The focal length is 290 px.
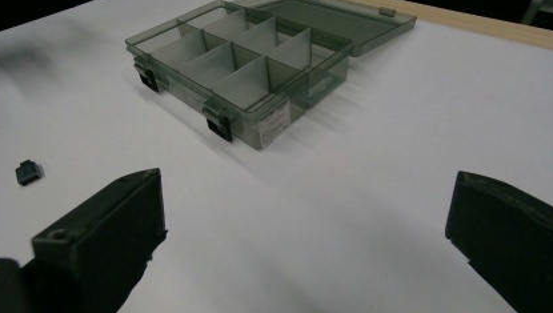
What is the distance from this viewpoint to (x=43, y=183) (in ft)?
0.774

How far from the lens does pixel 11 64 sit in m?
0.388

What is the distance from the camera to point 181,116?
27.6 centimetres

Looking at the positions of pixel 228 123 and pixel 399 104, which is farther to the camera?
pixel 399 104

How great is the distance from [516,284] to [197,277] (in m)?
0.153

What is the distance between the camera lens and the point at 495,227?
0.071 meters

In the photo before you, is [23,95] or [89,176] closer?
[89,176]

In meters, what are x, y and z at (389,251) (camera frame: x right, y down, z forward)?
(0.067, 0.056, 0.171)

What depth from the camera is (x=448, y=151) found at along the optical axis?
0.710 feet

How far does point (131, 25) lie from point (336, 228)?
437 mm

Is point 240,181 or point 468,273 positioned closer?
point 468,273

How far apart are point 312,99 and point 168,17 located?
0.319 metres

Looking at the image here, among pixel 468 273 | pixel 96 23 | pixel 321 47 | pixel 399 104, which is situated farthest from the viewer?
pixel 96 23

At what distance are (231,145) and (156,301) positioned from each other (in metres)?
0.124

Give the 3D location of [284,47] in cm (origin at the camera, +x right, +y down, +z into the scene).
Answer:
(0.7, -10.1, 26.7)

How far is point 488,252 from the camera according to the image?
0.074 metres

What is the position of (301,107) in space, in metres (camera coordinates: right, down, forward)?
(0.022, -0.042, 0.249)

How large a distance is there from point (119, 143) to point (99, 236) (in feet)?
0.744

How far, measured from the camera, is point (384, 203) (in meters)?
0.192

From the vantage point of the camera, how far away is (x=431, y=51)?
1.013 ft

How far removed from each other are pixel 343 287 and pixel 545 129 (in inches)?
7.93

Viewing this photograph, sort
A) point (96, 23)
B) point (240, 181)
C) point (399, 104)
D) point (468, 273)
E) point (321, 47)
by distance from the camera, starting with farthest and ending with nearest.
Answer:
1. point (96, 23)
2. point (321, 47)
3. point (399, 104)
4. point (240, 181)
5. point (468, 273)

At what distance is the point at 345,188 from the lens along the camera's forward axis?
0.667 feet
